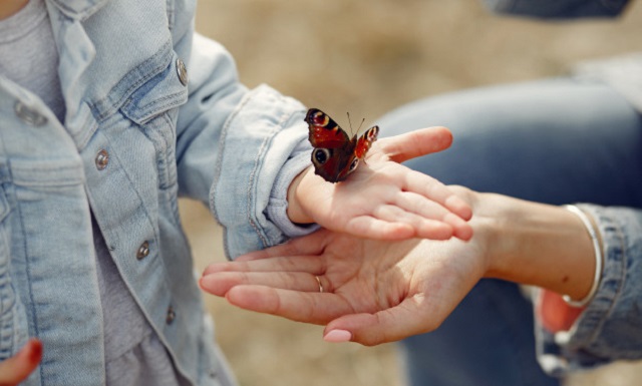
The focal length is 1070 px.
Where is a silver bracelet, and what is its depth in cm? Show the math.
Location: (597, 259)
Opposite edges: (583, 211), (587, 303)
Size in the image = sqrt((587 - 583)^2 + (303 - 211)^2) = 92 px
Real size ≈ 5.8 cm
Depth = focal length * real size / size in the image = 1070 * 5.8 / 92 = 67.5 cm
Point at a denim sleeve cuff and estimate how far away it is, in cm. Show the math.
Location: (254, 167)
Opposite edges: (232, 258), (272, 89)
Size in the image = sqrt((272 - 232)^2 + (258 - 89)^2) = 174 px
Real size ≈ 9.8 cm
Depth = focal length * real size / size in the image = 1070 * 9.8 / 174 = 60.3 cm
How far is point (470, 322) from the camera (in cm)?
74.6
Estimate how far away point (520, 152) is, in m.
0.741
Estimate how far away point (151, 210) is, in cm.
57.7
